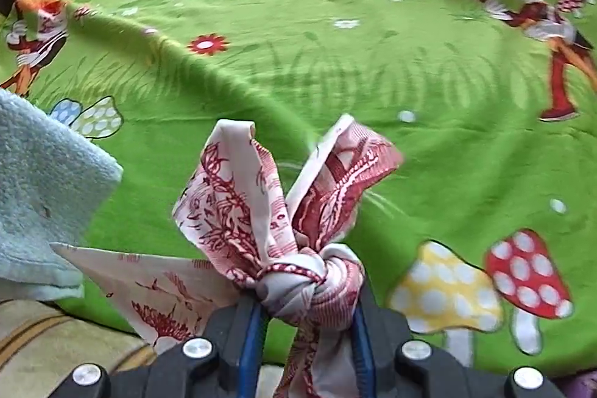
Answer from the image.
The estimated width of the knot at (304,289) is 2.9 cm.
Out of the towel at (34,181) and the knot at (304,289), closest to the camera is the knot.
